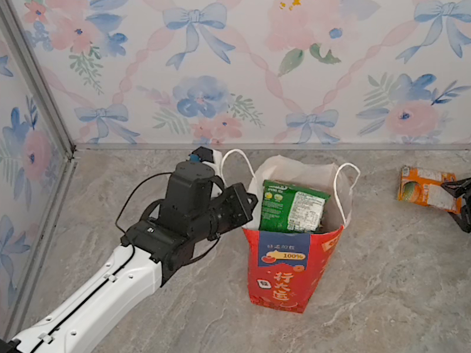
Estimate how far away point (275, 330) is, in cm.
90.1
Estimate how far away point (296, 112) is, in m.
1.186
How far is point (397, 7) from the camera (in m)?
0.965
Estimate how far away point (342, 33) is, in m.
1.015
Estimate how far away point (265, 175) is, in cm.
86.0
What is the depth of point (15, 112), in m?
1.016
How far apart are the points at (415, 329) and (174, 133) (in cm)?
78.9
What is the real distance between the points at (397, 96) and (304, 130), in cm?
26.0
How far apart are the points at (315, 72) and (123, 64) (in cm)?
47.0
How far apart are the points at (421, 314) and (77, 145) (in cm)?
100.4
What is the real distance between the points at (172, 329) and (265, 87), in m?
0.626
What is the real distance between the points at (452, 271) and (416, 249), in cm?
8.9
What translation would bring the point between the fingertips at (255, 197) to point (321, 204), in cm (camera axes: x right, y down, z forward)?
12.1, 1.2, -1.0
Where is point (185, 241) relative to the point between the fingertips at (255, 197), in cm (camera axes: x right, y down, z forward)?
-9.6, 5.7, -20.8
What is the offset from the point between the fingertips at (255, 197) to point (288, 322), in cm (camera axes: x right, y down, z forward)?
7.0, 26.1, 10.7
